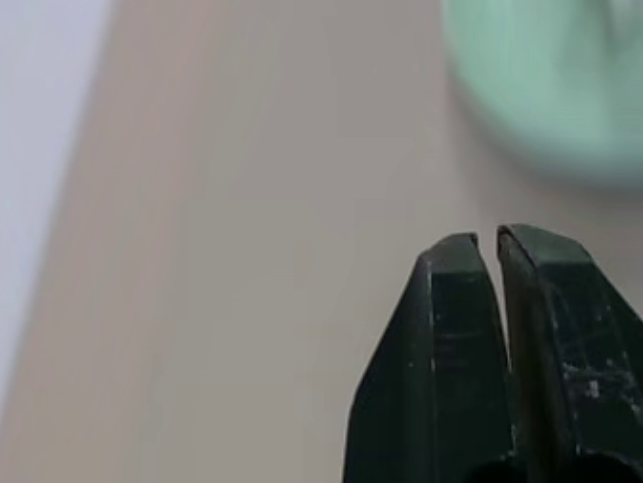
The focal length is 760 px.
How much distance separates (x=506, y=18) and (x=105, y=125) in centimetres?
36.9

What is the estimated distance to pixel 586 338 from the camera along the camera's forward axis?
2.77 inches

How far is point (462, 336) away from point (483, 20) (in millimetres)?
208

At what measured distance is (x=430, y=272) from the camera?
8.2cm

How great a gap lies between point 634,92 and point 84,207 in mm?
412

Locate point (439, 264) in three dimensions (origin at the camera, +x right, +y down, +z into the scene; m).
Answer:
(0.013, 0.003, 0.084)

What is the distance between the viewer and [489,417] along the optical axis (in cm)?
6.4

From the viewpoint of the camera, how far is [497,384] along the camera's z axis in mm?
67

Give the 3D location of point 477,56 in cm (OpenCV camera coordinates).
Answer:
(5.4, -6.4, 25.1)

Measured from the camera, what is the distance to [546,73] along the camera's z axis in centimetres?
23.1

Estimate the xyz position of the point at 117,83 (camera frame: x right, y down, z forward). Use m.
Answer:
(-0.147, -0.116, 0.559)

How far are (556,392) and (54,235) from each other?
21.10 inches

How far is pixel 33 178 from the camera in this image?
59.7 centimetres

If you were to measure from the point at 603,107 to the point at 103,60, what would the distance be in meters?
0.468

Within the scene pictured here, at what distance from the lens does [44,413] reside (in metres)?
0.486

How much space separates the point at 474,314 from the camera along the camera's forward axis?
75 mm

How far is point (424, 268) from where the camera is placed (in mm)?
84
